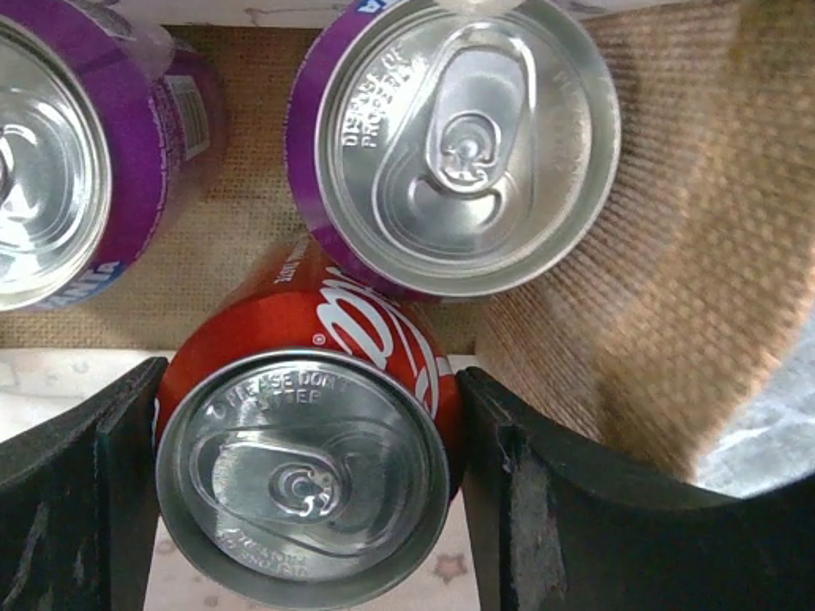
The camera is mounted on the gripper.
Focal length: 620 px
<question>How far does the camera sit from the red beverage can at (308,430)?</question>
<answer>~4.5 inches</answer>
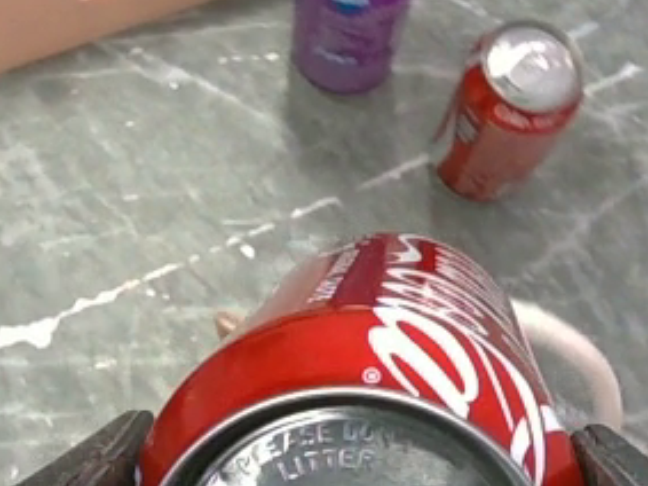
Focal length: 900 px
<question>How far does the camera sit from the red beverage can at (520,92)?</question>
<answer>~17.9 inches</answer>
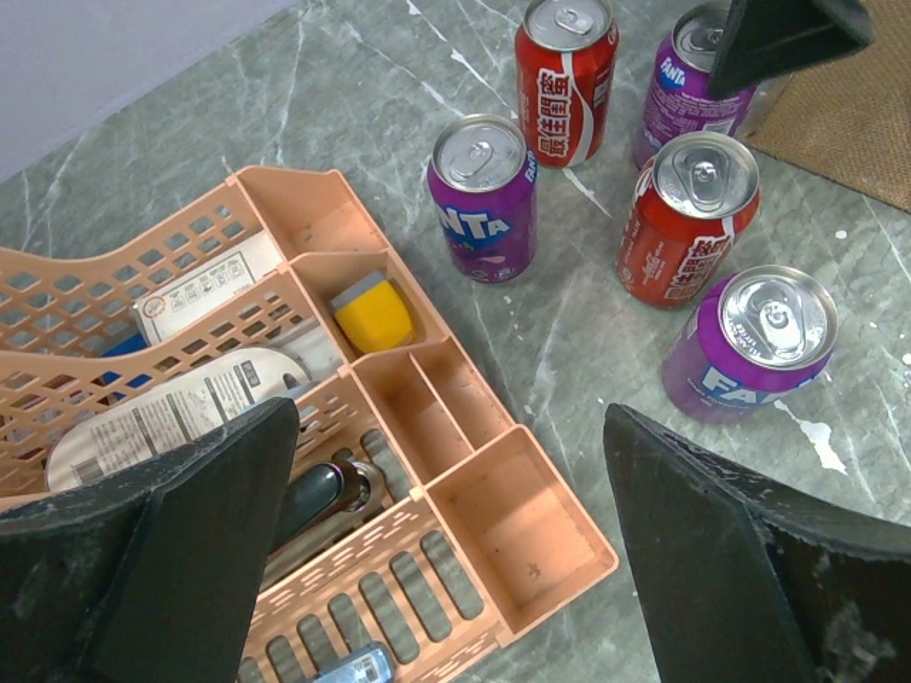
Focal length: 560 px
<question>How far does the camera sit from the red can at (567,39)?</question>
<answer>~13.1 inches</answer>
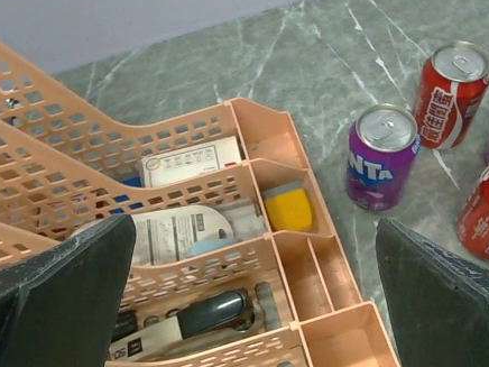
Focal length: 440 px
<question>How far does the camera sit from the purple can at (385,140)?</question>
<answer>~15.5 inches</answer>
